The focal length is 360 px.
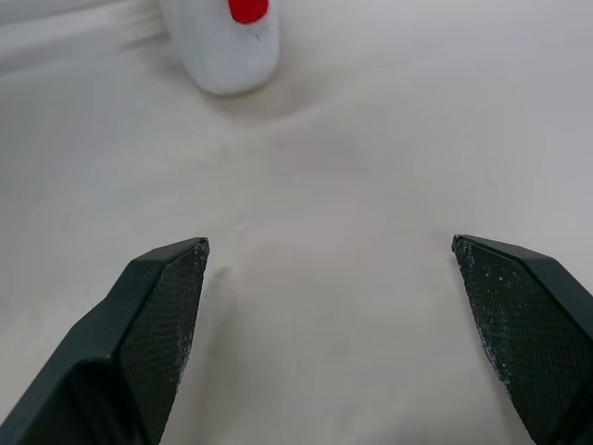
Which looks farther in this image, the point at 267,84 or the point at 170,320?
the point at 267,84

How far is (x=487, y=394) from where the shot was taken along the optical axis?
87mm

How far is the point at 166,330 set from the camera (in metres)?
0.070

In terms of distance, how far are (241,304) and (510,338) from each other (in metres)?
0.067

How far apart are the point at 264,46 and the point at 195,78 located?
0.122 ft

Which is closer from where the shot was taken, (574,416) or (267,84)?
(574,416)

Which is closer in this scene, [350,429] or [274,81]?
[350,429]

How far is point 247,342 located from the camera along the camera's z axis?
0.095 metres

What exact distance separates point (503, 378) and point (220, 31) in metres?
0.153

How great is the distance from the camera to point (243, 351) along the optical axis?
0.308 ft

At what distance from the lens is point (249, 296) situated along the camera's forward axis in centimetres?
10.5

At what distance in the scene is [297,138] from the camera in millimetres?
152

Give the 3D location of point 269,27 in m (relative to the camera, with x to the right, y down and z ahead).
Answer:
(-0.014, -0.086, 0.159)

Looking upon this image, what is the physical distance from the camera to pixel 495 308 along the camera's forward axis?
0.081 meters

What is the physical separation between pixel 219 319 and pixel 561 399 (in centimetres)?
7.8

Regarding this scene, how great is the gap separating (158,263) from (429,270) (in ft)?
0.241

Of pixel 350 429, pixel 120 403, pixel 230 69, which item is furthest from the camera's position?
pixel 230 69

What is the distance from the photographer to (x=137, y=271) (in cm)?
7.0

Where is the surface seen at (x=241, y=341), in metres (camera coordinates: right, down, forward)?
(-0.016, 0.032, 0.096)

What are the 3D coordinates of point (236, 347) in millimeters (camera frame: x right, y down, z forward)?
(-17, 33, 95)

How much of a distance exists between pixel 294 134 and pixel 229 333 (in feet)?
0.293

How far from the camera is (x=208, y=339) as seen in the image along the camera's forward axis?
0.316 feet

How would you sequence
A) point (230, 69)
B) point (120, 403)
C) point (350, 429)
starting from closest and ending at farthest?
point (120, 403) → point (350, 429) → point (230, 69)
